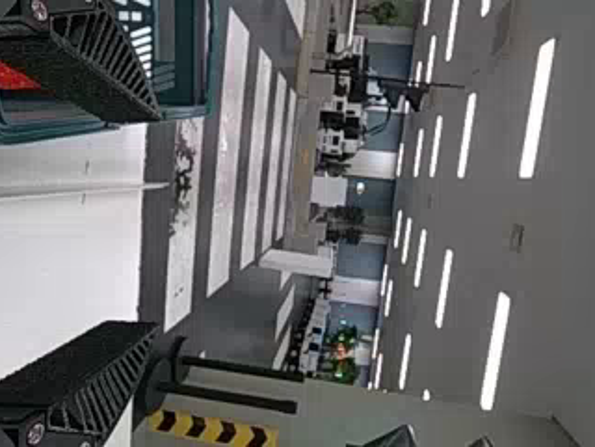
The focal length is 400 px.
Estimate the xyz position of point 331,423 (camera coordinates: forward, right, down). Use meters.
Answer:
(2.598, 0.221, 1.293)

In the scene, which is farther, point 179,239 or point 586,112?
point 586,112

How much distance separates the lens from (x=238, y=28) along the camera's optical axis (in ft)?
10.555

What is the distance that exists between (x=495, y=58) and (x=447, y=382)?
14.363 ft

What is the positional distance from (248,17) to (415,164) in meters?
8.078

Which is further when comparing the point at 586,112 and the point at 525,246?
the point at 525,246

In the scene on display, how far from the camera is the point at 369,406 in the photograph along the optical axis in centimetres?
280.8

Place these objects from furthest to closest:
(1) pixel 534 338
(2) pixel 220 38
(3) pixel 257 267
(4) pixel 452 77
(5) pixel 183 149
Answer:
(4) pixel 452 77 → (3) pixel 257 267 → (1) pixel 534 338 → (2) pixel 220 38 → (5) pixel 183 149

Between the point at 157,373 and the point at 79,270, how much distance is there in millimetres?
2154

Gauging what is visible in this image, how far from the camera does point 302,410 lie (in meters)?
2.718

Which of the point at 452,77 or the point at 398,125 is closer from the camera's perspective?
the point at 452,77

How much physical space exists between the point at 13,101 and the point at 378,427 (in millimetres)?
2756

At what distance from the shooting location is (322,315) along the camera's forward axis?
11.893 metres

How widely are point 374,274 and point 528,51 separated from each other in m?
10.967

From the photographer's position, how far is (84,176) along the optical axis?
514 mm

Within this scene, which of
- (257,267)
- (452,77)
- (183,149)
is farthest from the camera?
(452,77)

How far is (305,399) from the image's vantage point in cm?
285.1

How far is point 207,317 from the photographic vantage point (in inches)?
131.48

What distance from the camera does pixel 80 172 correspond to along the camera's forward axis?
506mm

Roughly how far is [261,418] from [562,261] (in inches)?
97.00

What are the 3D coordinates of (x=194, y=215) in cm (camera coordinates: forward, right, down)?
(280.2, -71.5, -5.8)

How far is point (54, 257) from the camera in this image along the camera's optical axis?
46.6 cm

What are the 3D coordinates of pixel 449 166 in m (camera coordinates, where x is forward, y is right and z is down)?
(7.036, 2.655, -0.998)
